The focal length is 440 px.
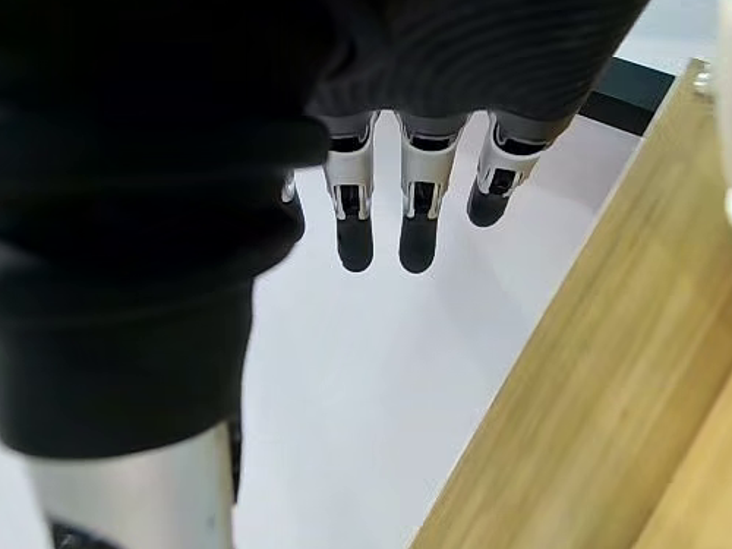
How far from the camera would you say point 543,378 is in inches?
7.12

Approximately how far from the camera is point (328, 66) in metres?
0.054

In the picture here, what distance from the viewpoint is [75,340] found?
0.045 metres

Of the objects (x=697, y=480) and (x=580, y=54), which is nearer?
(x=580, y=54)

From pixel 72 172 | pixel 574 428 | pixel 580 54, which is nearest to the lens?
pixel 72 172

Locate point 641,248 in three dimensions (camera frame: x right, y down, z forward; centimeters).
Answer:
(11.3, -1.1, 17.6)

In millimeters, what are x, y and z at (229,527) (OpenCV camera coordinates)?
(-21, 38, 67)

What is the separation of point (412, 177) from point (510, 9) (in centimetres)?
8.8

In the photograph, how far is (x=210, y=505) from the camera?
61 millimetres

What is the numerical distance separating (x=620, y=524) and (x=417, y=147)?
0.155 meters

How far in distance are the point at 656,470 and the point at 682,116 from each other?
142 mm

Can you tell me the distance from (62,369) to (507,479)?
0.176 m

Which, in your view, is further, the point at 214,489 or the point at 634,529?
the point at 634,529

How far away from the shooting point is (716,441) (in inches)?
5.41

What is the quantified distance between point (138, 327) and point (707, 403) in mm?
187

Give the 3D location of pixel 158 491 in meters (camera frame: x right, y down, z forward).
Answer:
(-0.025, 0.026, 0.054)

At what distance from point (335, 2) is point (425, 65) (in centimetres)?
1.8

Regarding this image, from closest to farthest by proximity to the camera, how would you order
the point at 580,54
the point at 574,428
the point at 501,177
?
the point at 580,54
the point at 501,177
the point at 574,428

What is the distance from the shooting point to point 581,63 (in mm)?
64

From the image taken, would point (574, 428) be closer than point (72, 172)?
No

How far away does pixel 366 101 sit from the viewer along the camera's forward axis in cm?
7.0

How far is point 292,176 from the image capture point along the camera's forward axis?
6.5 cm

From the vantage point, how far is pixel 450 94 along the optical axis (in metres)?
0.067
